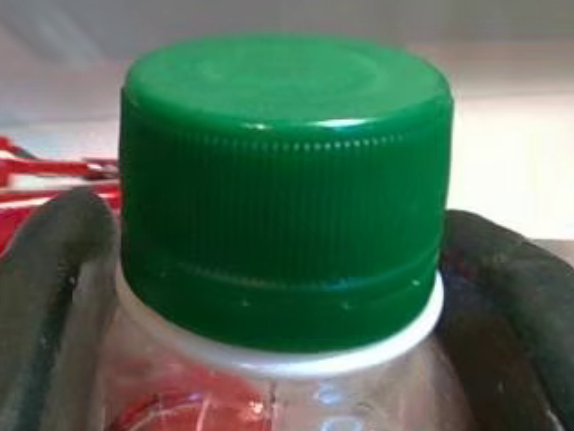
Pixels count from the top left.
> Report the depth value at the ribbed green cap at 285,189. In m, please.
around 0.060 meters
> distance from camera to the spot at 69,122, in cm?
around 54.7 centimeters
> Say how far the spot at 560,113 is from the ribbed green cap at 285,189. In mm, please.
around 873 millimeters
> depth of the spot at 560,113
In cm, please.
around 86.8 centimeters
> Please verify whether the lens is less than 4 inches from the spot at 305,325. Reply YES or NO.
YES
